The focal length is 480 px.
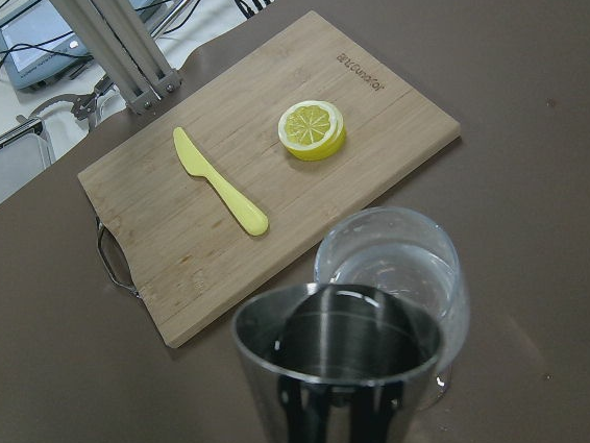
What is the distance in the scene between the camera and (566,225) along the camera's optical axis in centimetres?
39.6

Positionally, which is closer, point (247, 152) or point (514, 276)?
point (514, 276)

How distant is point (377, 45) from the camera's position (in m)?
0.534

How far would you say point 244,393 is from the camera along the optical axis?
0.399 metres

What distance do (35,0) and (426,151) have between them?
83.1cm

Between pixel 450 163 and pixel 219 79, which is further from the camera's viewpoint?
pixel 219 79

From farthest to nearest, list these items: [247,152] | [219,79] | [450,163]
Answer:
[219,79] → [247,152] → [450,163]

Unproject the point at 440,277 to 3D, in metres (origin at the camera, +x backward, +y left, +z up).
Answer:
(-0.223, -0.066, -0.026)

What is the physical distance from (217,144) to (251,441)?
28.6 cm

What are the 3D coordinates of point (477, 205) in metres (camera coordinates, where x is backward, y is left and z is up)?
(-0.422, -0.158, 0.014)

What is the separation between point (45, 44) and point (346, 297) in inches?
32.19

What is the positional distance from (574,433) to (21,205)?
578 mm

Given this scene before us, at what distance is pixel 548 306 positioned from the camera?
0.372 metres

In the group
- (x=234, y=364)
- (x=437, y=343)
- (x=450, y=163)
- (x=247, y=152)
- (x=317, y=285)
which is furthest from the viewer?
(x=247, y=152)

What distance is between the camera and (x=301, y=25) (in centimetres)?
55.6

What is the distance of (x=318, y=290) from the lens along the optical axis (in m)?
0.227

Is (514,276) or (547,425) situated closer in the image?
(547,425)

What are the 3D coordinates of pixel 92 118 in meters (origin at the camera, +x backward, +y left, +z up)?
(-0.732, 0.309, 0.157)

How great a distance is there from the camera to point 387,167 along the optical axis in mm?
444

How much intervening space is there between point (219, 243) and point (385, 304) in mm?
257

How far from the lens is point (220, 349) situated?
1.379ft

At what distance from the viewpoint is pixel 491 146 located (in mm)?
444

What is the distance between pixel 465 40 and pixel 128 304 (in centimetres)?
43.4
